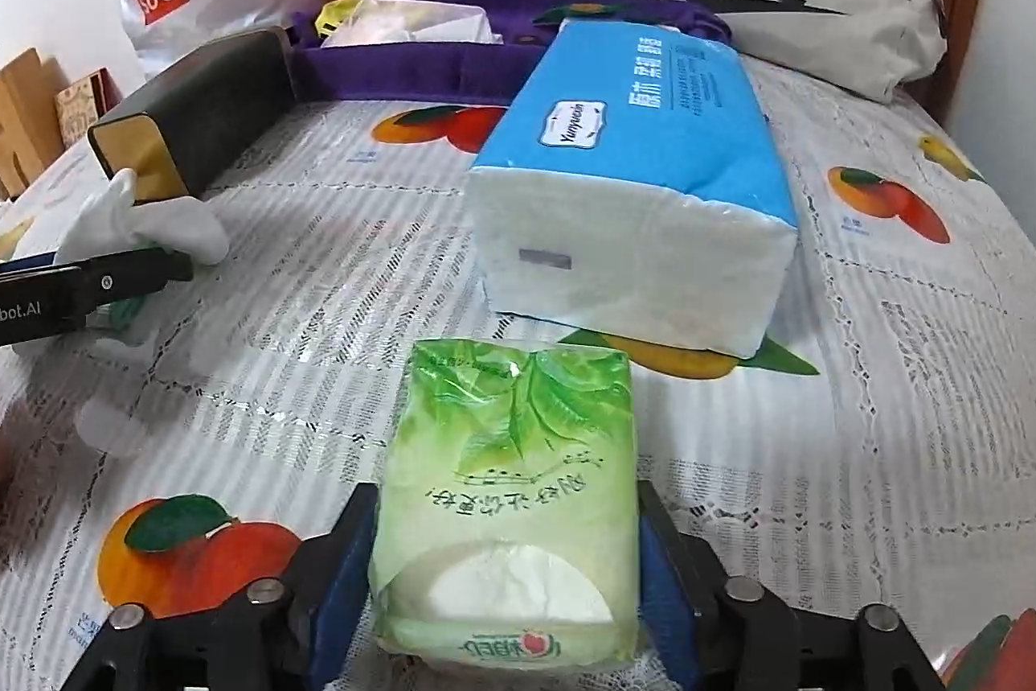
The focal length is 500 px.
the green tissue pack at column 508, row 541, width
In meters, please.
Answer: Best guess: 0.053m.
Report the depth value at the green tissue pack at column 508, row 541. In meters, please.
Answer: 0.091m or so.
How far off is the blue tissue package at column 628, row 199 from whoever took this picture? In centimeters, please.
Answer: I'd estimate 11.1cm.
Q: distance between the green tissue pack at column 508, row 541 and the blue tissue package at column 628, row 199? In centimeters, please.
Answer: Approximately 8.1cm.
